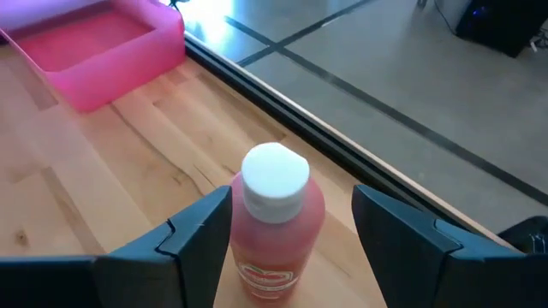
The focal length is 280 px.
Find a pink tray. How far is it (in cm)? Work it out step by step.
Pixel: (95, 46)
Opposite edges: (25, 56), (184, 56)
Apparent span = 184 - 25 = 159 px
Actual span ~ 25.0 cm
Depth = focal length * actual span / apparent span = 280 * 25.0 / 159 = 44.0 cm
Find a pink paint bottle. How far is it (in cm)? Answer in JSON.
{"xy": [276, 239], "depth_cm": 12.1}
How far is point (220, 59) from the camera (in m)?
0.401
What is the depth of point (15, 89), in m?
0.379
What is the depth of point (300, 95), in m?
1.664
